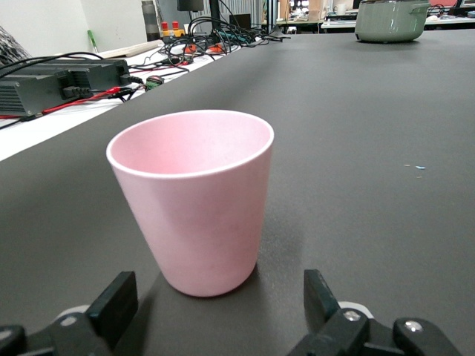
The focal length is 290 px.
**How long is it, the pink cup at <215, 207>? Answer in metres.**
0.096 m

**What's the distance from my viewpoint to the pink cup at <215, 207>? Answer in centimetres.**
11.4 cm

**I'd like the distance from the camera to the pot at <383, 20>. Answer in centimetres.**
103.1 cm

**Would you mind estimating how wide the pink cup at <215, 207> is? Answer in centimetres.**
6.4 cm

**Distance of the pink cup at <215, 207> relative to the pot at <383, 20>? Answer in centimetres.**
121.4 cm

